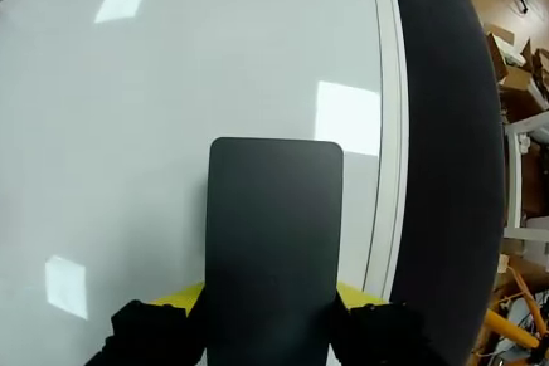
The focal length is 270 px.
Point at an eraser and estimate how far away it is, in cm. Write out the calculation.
Position in the image: (272, 238)
Edge pixels: (205, 266), (336, 277)
Apparent size = √((336 - 205)² + (277 - 266)²) = 131 px
True size ≈ 4.6 cm
Distance from the camera = focal length · true size / apparent size = 270 · 4.6 / 131 = 9.5 cm
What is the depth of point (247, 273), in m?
0.088
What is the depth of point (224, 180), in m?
0.089
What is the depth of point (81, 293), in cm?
12.6
